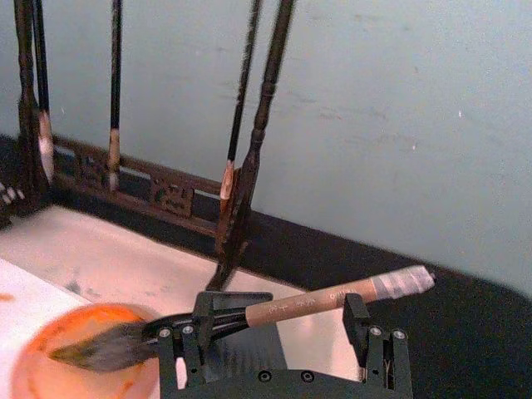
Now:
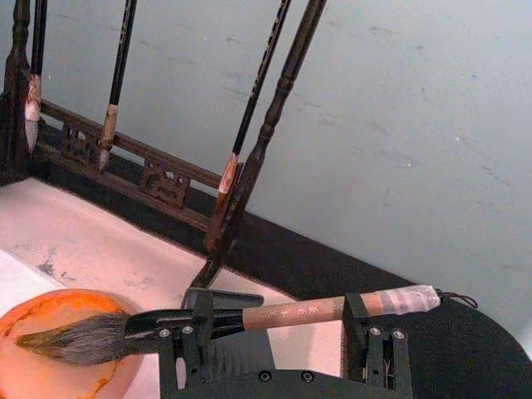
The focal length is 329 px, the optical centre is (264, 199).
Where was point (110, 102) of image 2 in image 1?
[112, 126]
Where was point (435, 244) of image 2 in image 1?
[452, 223]
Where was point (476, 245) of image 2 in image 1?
[495, 219]
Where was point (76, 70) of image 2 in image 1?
[84, 99]
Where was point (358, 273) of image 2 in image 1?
[375, 261]
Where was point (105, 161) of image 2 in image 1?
[115, 182]
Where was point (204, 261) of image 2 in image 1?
[216, 265]
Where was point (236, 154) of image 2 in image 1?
[231, 160]
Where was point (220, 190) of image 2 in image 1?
[222, 197]
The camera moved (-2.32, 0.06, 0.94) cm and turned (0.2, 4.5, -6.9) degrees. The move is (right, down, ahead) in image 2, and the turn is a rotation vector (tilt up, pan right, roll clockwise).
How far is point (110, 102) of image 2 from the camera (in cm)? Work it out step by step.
Match in image 1: (112, 126)
Lens distortion: small
With the camera's turn undone = (112, 126) rotated by (-0.2, -4.5, 6.9) degrees = (90, 104)
Disparity in x = 90 - 110 = -20 px
Pixels from centre = 90 - 264 = -174 px
Depth = (focal length * move right - pixels from centre * move ahead) / disparity = (329 * (-2.32) - (-174) * 0.94) / (-20) = (-763.28 - (-163.56)) / (-20) = -599.72 / (-20) = 30.0 cm
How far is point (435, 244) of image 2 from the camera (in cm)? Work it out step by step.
Match in image 1: (452, 223)
Lens distortion: small
With the camera's turn undone = (452, 223) rotated by (-0.2, -4.5, 6.9) degrees = (415, 243)
Disparity in x = 415 - 435 = -20 px
Pixels from centre = 415 - 264 = 151 px
Depth = (focal length * move right - pixels from centre * move ahead) / disparity = (329 * (-2.32) - 151 * 0.94) / (-20) = (-763.28 - 141.94) / (-20) = -905.22 / (-20) = 45.3 cm
